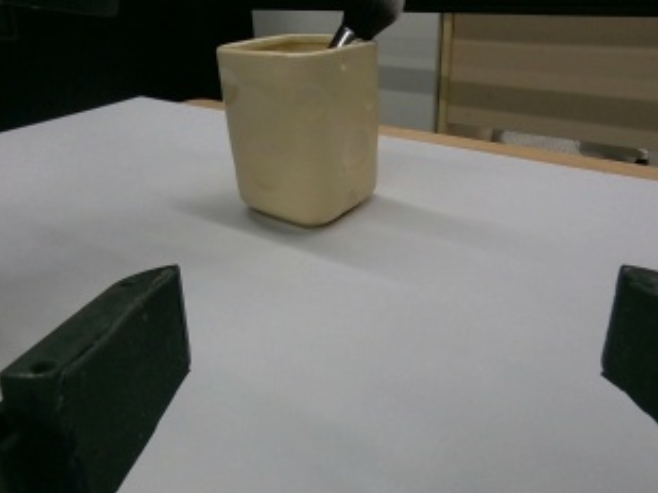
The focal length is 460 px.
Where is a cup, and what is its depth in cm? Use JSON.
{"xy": [302, 128], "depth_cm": 26.6}
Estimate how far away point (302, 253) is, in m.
0.28
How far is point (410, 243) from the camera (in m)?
0.29
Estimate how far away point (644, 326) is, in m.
0.08
